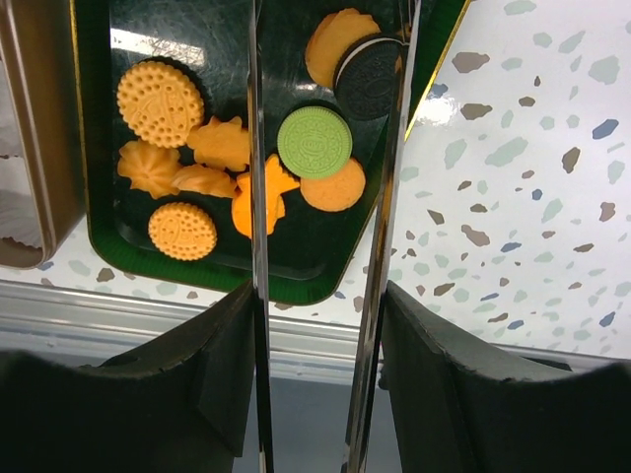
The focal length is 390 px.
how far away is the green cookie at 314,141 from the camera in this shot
233 mm

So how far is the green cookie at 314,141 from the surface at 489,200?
139 mm

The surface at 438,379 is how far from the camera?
75 mm

